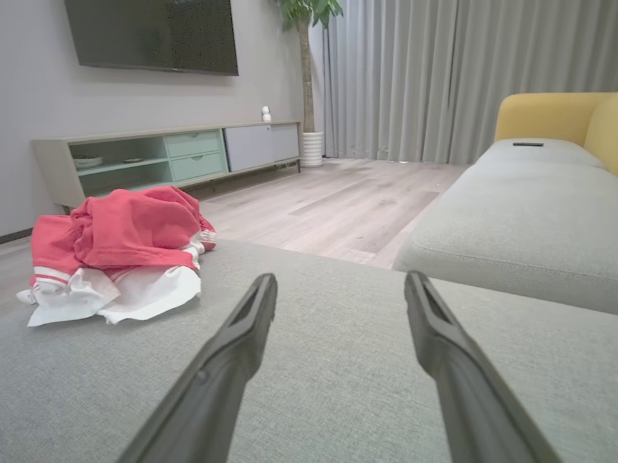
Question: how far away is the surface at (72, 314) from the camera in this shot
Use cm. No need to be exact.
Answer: 35 centimetres.

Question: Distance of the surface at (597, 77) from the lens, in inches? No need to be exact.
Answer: 103 inches.

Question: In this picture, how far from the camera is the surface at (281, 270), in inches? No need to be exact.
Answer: 18 inches.

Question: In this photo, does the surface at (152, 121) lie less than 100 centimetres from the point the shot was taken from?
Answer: No.

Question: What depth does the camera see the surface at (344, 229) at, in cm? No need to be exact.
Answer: 167 centimetres.

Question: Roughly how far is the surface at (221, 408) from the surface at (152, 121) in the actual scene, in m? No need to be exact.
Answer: 2.72 metres.

